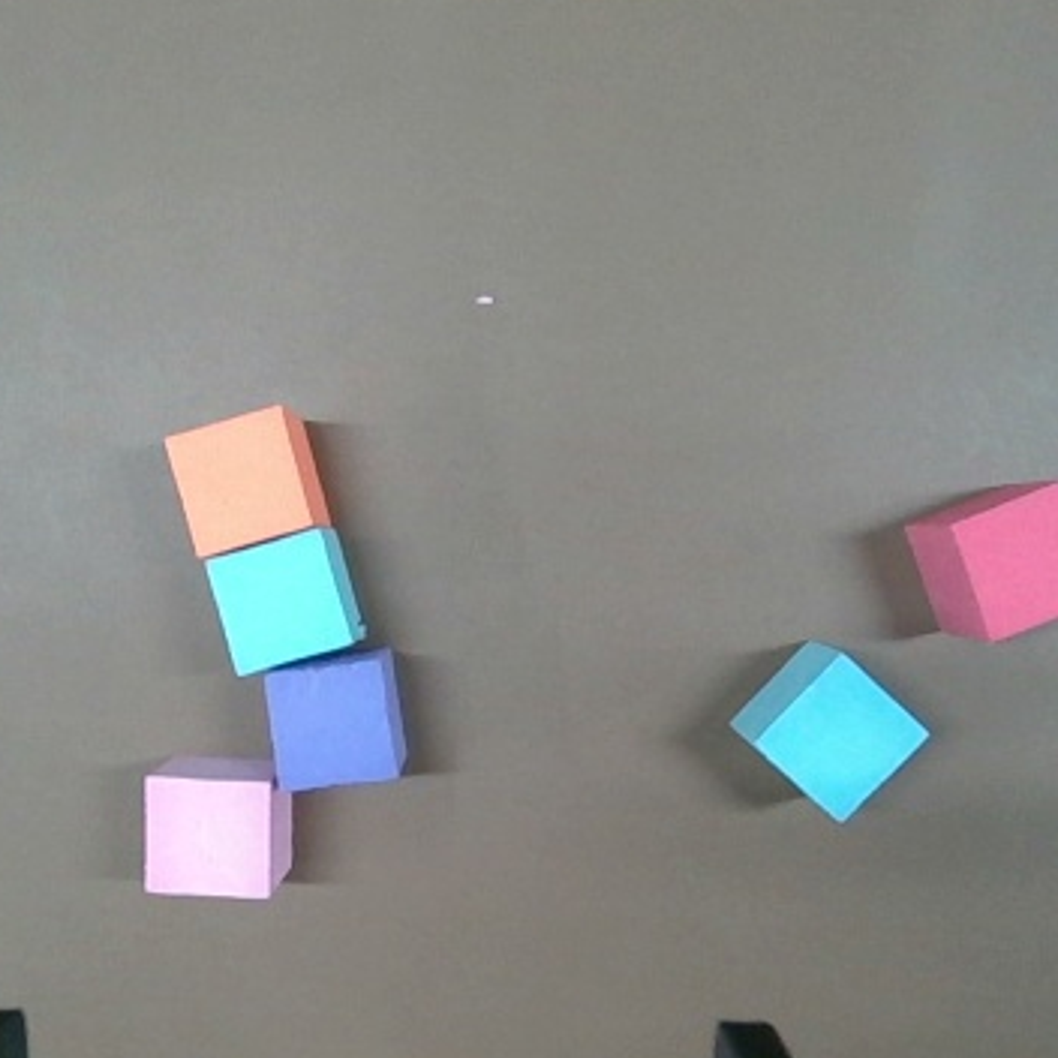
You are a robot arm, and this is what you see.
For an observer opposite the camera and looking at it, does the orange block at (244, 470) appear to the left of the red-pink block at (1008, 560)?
no
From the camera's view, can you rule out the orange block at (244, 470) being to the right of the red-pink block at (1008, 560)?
yes
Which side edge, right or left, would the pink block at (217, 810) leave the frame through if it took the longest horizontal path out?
right
